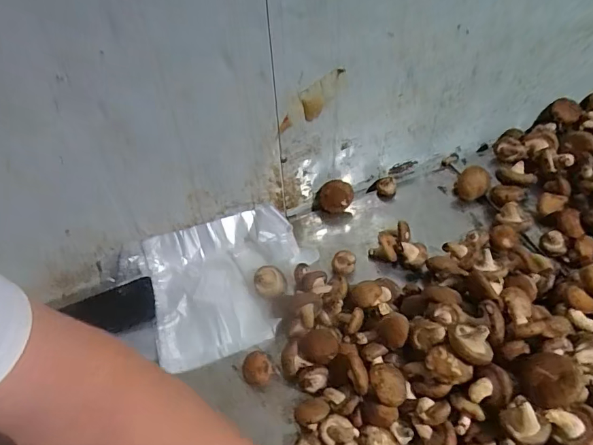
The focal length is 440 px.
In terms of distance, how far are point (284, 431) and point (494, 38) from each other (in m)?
0.604

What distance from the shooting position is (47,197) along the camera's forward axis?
0.535m

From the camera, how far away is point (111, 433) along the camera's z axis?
1.040 feet

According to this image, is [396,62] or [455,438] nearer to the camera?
[455,438]

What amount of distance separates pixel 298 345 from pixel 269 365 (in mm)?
49

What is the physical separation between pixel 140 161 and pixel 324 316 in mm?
324

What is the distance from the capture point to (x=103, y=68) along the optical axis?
1.480 feet

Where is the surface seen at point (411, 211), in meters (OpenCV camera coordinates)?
(0.206, -0.019, 0.780)

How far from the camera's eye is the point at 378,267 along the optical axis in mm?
700

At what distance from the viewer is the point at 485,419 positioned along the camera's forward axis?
1.590 ft

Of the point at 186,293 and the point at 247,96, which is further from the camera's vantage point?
the point at 186,293

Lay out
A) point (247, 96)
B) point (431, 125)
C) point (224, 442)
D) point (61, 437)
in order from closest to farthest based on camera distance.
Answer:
1. point (61, 437)
2. point (224, 442)
3. point (247, 96)
4. point (431, 125)

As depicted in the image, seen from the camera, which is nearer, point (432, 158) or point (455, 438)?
point (455, 438)

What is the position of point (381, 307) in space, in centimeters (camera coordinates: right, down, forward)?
(11.5, 11.5, 59.3)

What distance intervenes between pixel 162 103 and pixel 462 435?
1.686ft

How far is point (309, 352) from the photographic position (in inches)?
21.73

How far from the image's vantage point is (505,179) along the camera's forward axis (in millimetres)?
713

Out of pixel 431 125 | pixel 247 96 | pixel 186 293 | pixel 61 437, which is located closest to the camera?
pixel 61 437

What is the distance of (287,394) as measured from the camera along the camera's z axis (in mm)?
569

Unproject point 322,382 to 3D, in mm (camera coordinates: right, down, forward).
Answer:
(32, 201, 551)

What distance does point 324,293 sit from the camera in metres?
0.625

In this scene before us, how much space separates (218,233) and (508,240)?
446 mm

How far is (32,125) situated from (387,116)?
1.544 feet
